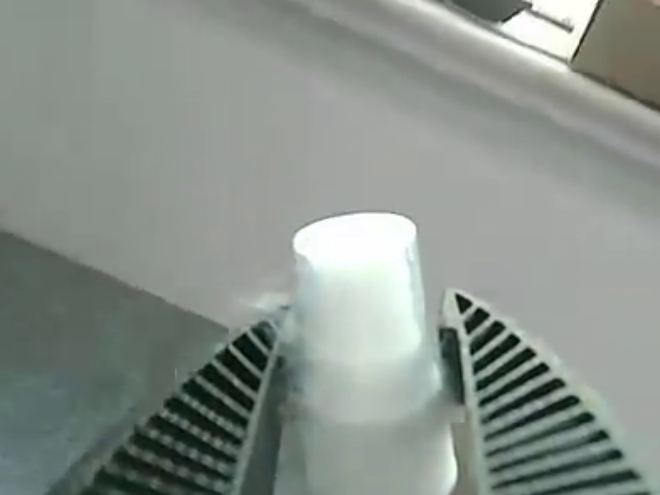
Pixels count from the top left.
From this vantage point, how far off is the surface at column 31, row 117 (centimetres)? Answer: I'd say 51.2 centimetres.
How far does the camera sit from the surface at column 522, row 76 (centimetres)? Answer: Its depth is about 41.9 centimetres.
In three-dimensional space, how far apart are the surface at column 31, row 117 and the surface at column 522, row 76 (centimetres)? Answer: Around 32.1 centimetres, point to point.
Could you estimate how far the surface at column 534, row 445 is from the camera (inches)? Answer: Depth: 3.7 inches.
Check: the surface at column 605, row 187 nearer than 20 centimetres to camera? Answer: No.
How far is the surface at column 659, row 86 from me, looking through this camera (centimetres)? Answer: The depth is 40.3 centimetres.
